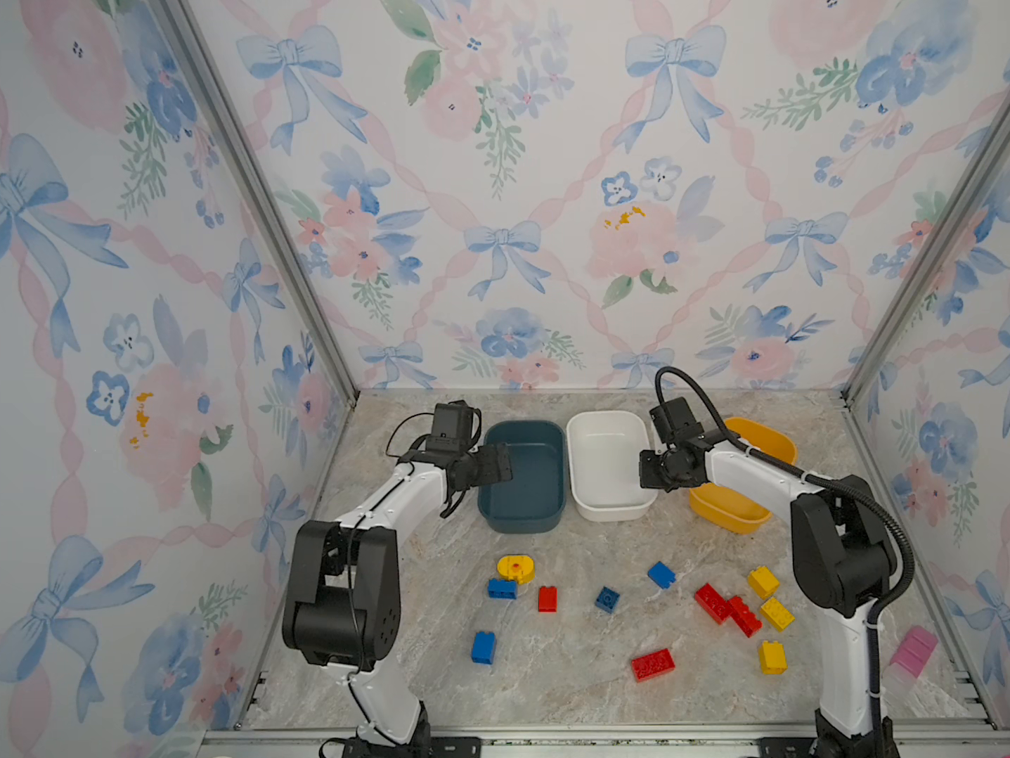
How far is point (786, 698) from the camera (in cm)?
81.9
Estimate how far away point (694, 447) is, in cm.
74.8
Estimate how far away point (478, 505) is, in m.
0.961
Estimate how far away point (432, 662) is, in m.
0.849
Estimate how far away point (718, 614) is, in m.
0.881
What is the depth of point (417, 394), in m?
1.233
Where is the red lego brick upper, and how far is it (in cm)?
(706, 597), 90.2 cm
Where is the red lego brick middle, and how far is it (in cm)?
(739, 613), 87.0 cm
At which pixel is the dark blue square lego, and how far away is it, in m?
(606, 600), 0.899 m
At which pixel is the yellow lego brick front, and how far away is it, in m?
(773, 654), 0.834 m
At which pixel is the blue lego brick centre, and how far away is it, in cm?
(663, 576), 94.4 cm
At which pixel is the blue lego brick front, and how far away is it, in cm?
(483, 651), 84.4 cm
